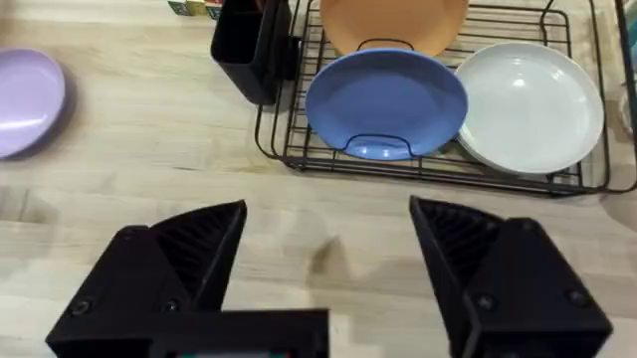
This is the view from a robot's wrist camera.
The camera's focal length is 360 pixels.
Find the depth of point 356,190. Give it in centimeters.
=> 47.2 centimeters
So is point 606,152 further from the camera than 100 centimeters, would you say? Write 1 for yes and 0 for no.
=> 0
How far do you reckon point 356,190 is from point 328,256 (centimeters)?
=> 9.1 centimeters
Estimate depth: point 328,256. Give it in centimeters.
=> 45.0 centimeters
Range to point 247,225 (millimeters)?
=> 468 millimeters
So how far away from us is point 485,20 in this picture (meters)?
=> 0.537 meters
